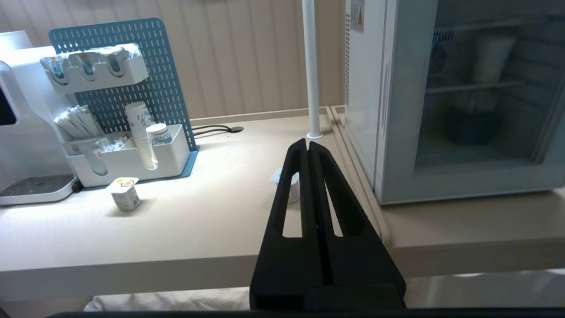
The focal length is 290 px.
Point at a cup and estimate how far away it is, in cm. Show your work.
Position in the image: (140, 118)
Edges: (135, 102), (145, 138)
Size in pixels = √((145 - 135)² + (138 - 102)²) = 37 px
Actual size ≈ 10.2 cm
Depth = focal length · actual size / size in pixels = 290 · 10.2 / 37 = 79.9 cm
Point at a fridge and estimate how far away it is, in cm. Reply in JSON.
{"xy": [456, 62], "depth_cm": 60.5}
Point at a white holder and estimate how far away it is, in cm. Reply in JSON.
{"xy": [107, 81], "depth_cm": 70.7}
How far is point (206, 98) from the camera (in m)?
1.100
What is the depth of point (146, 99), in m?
0.825
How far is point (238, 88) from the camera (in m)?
1.084
